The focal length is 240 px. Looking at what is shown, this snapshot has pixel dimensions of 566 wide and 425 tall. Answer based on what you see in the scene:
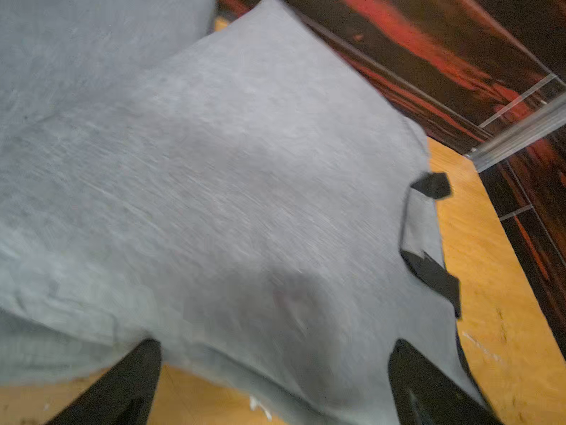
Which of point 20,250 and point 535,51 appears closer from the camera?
point 20,250

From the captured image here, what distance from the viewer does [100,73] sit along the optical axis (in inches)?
5.17

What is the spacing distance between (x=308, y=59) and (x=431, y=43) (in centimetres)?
25.7

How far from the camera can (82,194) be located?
0.094 metres

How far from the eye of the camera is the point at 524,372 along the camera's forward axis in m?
0.294

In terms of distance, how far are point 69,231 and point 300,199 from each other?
0.401 ft

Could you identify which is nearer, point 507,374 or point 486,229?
point 507,374

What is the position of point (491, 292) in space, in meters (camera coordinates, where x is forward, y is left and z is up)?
(0.335, -0.269, -0.098)

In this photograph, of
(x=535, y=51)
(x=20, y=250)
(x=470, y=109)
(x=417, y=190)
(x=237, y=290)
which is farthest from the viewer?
(x=470, y=109)

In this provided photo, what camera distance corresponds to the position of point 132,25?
15.9cm

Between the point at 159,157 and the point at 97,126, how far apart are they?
31 mm

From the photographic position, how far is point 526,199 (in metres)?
0.477

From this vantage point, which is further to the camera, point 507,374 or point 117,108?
point 507,374

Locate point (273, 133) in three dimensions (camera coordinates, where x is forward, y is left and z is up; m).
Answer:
(0.174, 0.007, 0.053)

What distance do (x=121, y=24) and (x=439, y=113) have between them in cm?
51.8

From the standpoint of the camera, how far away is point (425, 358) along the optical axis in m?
0.084

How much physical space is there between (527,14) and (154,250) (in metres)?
0.524

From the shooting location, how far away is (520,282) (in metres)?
0.391

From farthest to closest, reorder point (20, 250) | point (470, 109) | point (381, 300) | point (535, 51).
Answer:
1. point (470, 109)
2. point (535, 51)
3. point (381, 300)
4. point (20, 250)

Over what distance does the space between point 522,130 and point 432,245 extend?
429 millimetres

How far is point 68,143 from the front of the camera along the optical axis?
100 mm

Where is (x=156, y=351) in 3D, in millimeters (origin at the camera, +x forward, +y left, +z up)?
(90, 50, -51)

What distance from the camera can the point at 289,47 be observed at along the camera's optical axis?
22.9 cm
